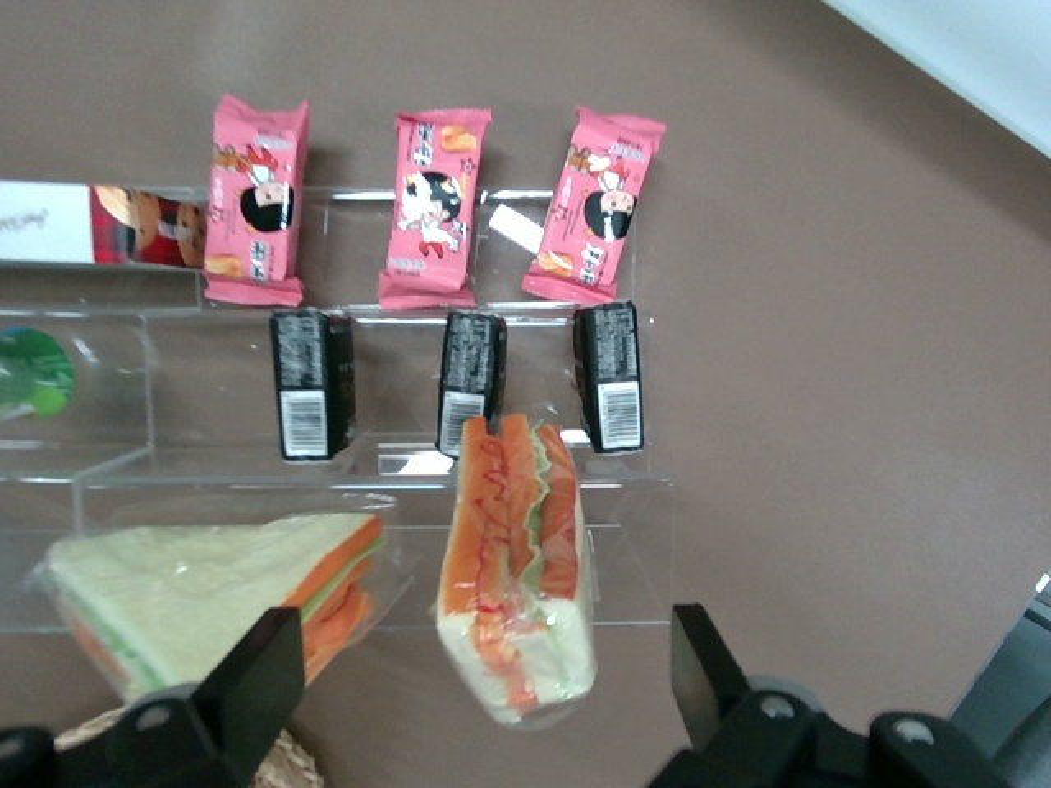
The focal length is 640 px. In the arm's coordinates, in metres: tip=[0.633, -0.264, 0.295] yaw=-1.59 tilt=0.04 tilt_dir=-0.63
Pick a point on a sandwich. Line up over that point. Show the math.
Sandwich: pixel (516, 575)
Spot straight below the gripper: (502, 519)
Gap right in the picture ≈ 0.005 m
Gap up in the picture ≈ -0.012 m
Picture right, in the arm's axes = (cos(yaw), sin(yaw)) = (cos(-1.59), sin(-1.59)) = (-0.019, -1.000)
Picture up, in the arm's axes = (-sin(yaw), cos(yaw)) = (1.000, -0.019)
Move = gap right × picture right + gap up × picture up = 0.005 × (-0.019, -1.000) + (-0.012) × (1.000, -0.019) = (-0.012, -0.005) m
New position = tip + move = (0.633, -0.264) + (-0.012, -0.005) = (0.621, -0.269) m
Length of the move = √((-0.012)² + (-0.005)²) = 0.013 m
Lined up already (within 0.02 m)? 0.013 < 0.02, so yes
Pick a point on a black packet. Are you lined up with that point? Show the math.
Black packet: pixel (312, 340)
Spot straight below the gripper: (502, 519)
Gap right in the picture ≈ -0.090 m
Gap up in the picture ≈ 0.067 m
Picture right, in the arm's axes = (cos(yaw), sin(yaw)) = (cos(-1.59), sin(-1.59)) = (-0.019, -1.000)
Picture up, in the arm's axes = (-sin(yaw), cos(yaw)) = (1.000, -0.019)
Move = gap right × picture right + gap up × picture up = -0.090 × (-0.019, -1.000) + 0.067 × (1.000, -0.019) = (0.069, 0.089) m
New position = tip + move = (0.633, -0.264) + (0.069, 0.089) = (0.702, -0.175) m
Length of the move = √(0.069² + 0.089²) = 0.113 m
Lined up (within 0.02 m)? 0.113 ≥ 0.02, so no
